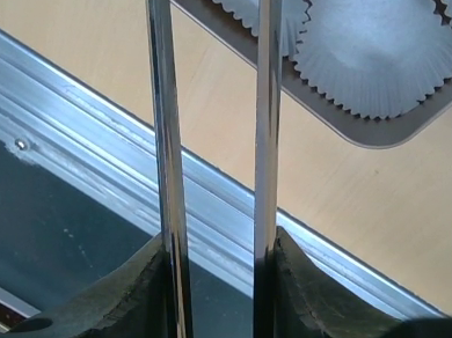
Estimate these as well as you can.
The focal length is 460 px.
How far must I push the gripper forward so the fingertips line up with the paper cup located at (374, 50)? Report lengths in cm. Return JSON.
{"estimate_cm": 10.0}
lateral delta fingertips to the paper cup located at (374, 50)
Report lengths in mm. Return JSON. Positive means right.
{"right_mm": 68}
